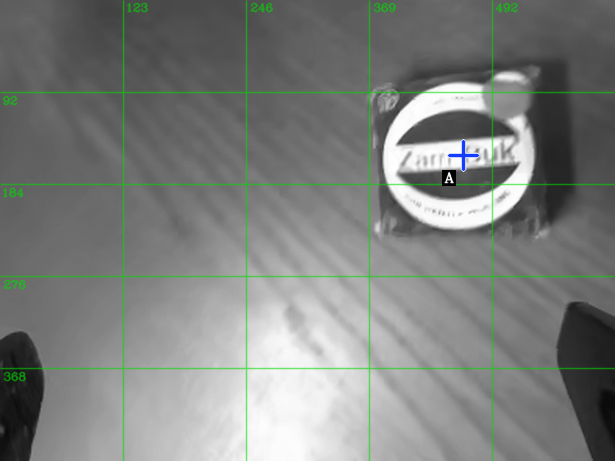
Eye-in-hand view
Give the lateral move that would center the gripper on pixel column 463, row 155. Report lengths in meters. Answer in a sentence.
Relative to the jaws, the side-to-side position of pixel column 463, row 155 is 0.068 m right.
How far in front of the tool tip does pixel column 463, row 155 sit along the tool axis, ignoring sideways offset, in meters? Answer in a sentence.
For the fingertips to be even with pixel column 463, row 155, the arm must advance 0.108 m.
